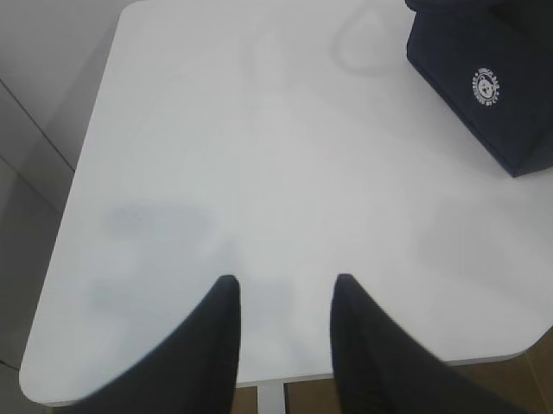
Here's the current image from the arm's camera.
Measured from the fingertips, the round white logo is 0.358 m away.
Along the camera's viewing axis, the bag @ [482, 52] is 0.384 m out.
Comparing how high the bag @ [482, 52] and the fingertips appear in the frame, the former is higher.
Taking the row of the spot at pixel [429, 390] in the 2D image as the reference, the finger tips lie above it.
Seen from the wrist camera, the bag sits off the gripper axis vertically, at 0.053 m up.
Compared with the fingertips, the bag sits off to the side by 0.180 m right.
